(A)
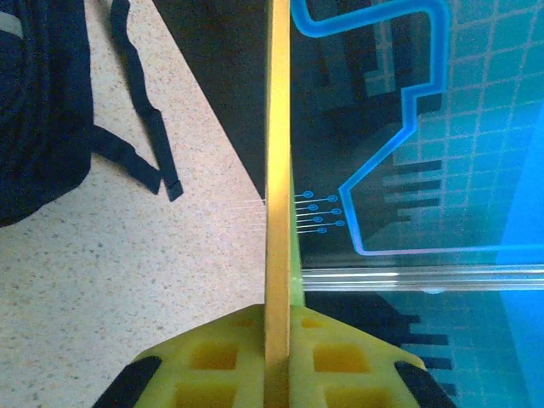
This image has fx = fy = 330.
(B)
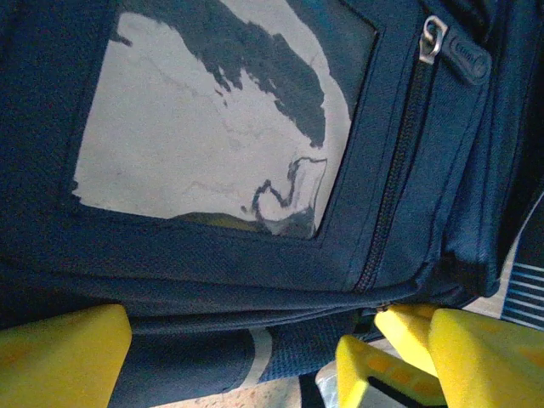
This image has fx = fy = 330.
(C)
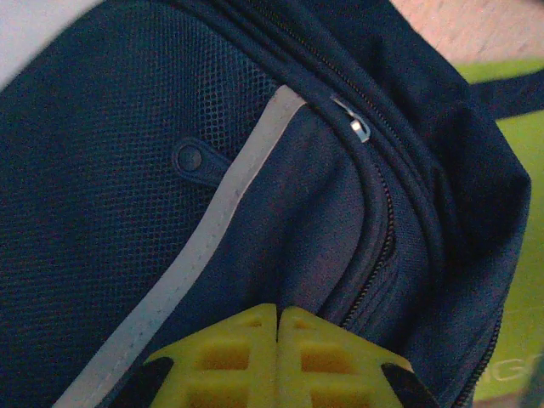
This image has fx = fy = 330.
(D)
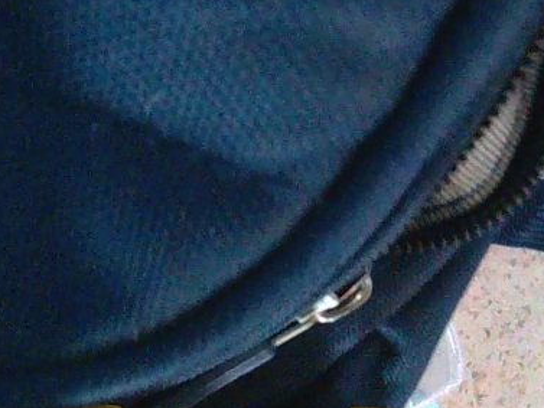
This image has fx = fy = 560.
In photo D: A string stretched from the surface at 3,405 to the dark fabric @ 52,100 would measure 4.3 cm.
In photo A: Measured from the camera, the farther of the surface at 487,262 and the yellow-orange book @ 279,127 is the surface at 487,262.
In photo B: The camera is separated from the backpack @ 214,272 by 11.0 cm.
